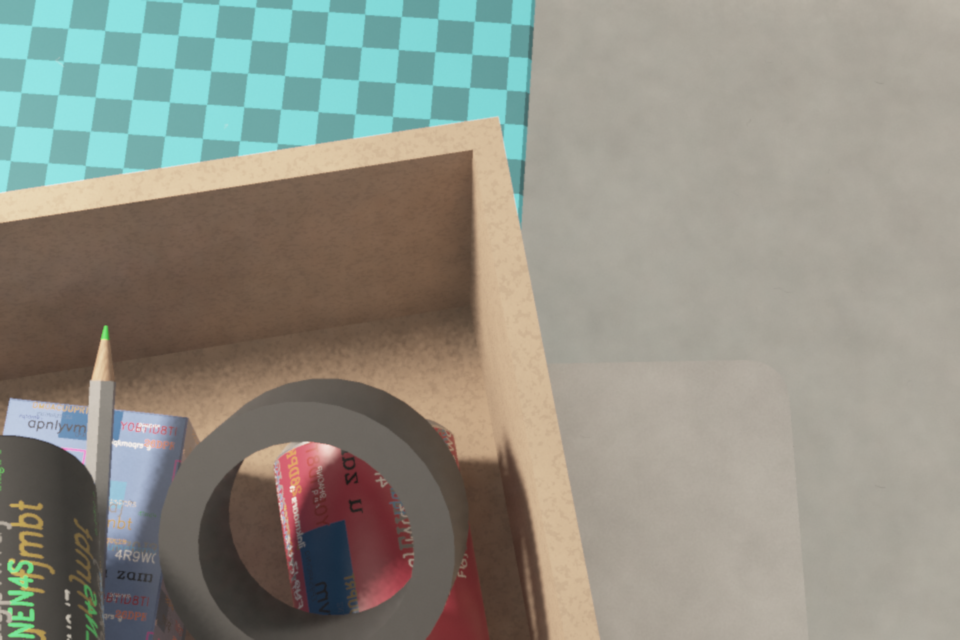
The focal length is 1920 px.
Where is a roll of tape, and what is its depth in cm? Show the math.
Location: (342, 423)
Edge pixels: (162, 509), (467, 509)
Apparent size = 467 - 162 = 305 px
Physical size ≈ 10.8 cm
Depth = focal length * physical size / apparent size = 1920 * 10.8 / 305 = 68.0 cm
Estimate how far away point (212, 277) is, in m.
0.756
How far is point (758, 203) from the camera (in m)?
1.521
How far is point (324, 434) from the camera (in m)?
0.660
